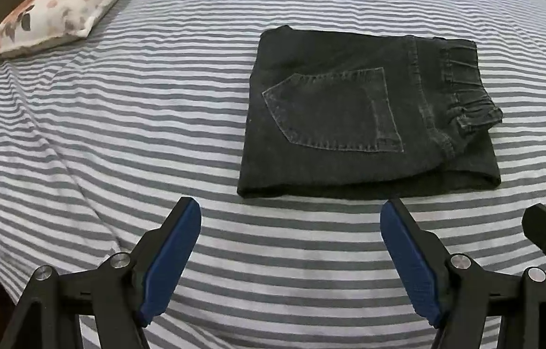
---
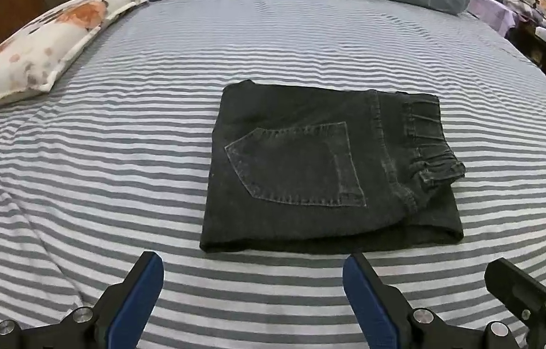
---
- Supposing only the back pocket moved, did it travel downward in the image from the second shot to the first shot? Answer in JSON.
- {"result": "no"}
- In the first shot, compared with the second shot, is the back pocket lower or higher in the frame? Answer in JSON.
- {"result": "higher"}
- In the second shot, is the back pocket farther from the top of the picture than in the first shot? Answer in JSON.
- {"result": "yes"}
